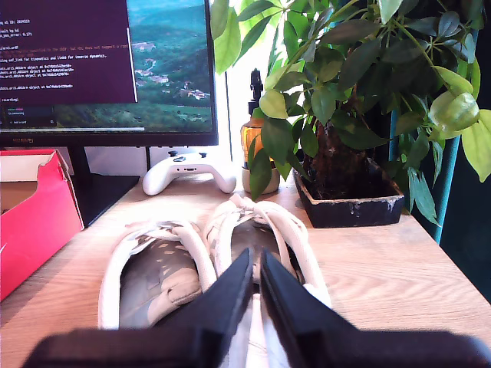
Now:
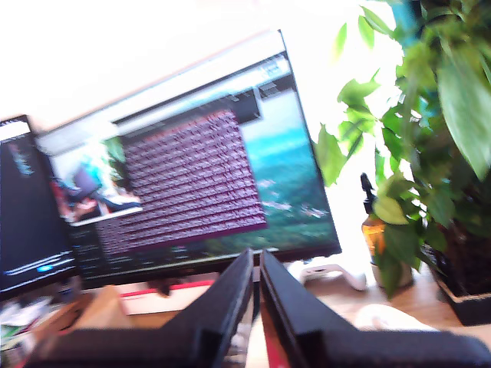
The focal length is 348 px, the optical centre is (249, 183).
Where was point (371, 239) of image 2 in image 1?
[247, 143]
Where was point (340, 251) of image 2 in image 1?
[216, 143]
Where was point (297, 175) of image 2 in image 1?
[183, 42]
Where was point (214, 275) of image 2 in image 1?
[61, 152]
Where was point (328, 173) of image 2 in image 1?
[220, 54]
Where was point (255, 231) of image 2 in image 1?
[120, 104]
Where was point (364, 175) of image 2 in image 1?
[255, 71]
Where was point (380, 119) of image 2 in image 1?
[286, 9]
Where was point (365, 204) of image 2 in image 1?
[250, 104]
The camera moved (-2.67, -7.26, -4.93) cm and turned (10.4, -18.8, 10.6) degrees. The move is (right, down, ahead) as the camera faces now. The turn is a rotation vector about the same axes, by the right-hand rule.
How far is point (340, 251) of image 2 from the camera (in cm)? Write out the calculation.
Same point in image 1: (216, 143)
Lens distortion: small
Without the rotation = (216, 143) rotated by (-10.4, 18.8, -10.6) degrees = (330, 202)
Shift in y = 202 - 251 = -49 px
Pixels from centre = 202 - 183 = 19 px
Depth = (focal length · move down - pixels from centre · move ahead) / shift = (348 · (-7.26) - 19 · (-4.93)) / (-49) = (-2526.48 - (-93.67)) / (-49) = -2432.81 / (-49) = 49.6 cm
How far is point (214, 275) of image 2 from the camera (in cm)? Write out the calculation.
Same point in image 1: (61, 152)
Lens distortion: small
Without the rotation = (61, 152) rotated by (-10.4, 18.8, -10.6) degrees = (192, 237)
Shift in y = 237 - 275 = -38 px
Pixels from centre = 237 - 183 = 54 px
Depth = (focal length · move down - pixels from centre · move ahead) / shift = (348 · (-7.26) - 54 · (-4.93)) / (-38) = (-2526.48 - (-266.22)) / (-38) = -2260.26 / (-38) = 59.5 cm
